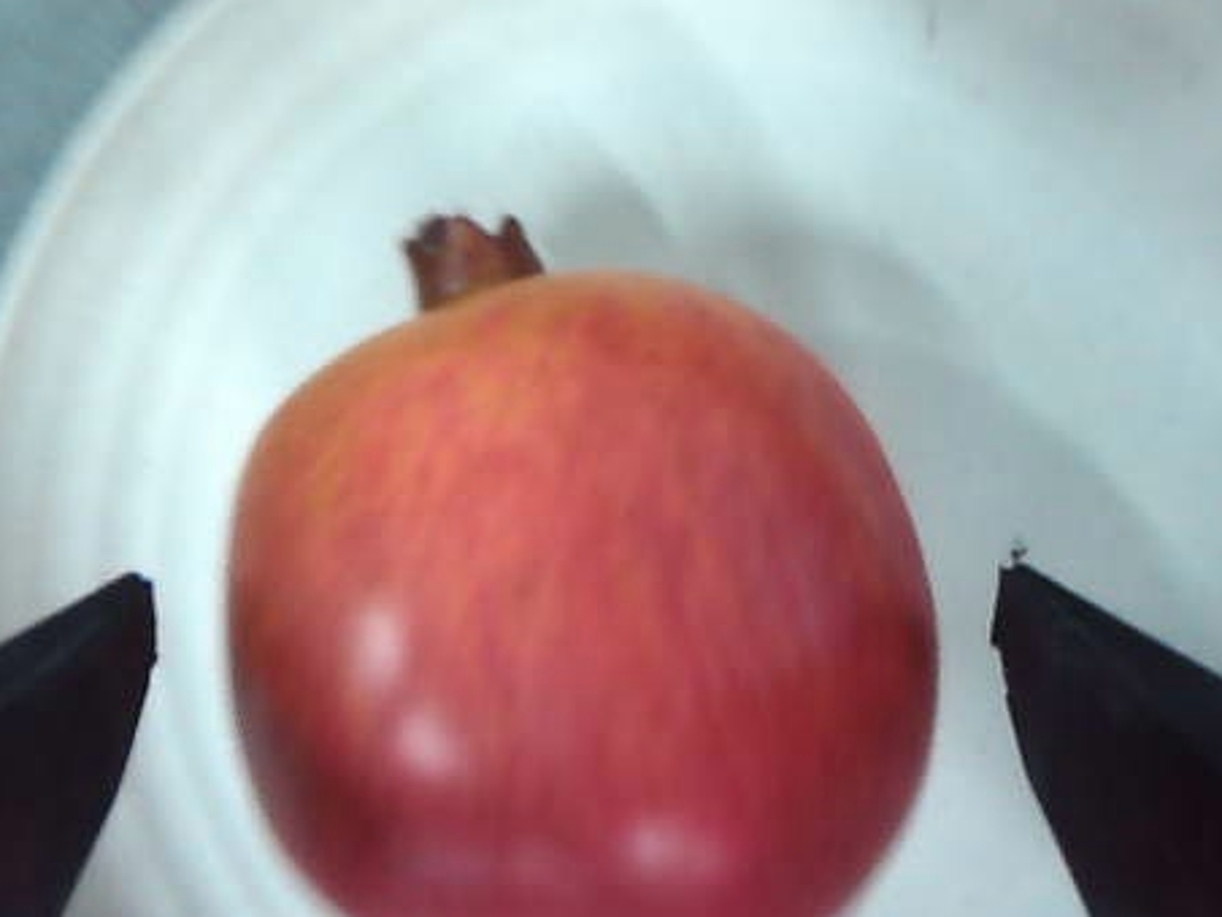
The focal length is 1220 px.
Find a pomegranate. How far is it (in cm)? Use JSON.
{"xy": [588, 647], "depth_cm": 9.6}
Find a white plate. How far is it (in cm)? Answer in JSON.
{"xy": [882, 63], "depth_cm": 16.4}
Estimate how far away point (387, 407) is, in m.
0.11
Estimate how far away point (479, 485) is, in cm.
10.1
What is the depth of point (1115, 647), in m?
0.11
